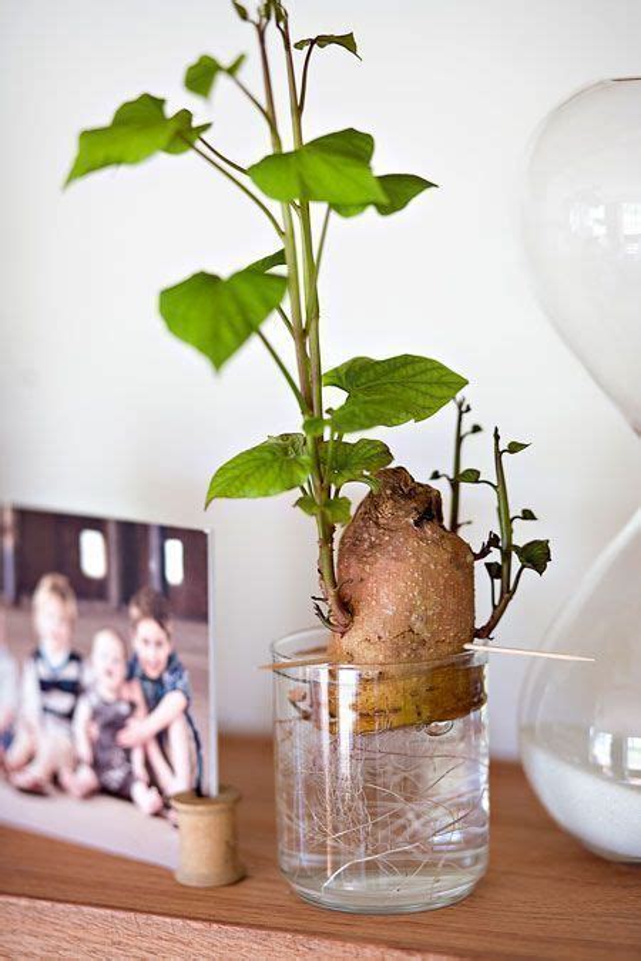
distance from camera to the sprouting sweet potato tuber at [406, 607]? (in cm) Its depth is about 67 cm.
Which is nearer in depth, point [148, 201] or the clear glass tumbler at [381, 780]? It looks like the clear glass tumbler at [381, 780] is nearer.
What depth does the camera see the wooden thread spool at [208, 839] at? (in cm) Close to 72 cm.
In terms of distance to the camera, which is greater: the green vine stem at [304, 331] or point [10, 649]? Point [10, 649] is more distant.
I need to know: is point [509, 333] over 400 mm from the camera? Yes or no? Yes
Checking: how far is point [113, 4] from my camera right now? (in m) Around 0.89 m.
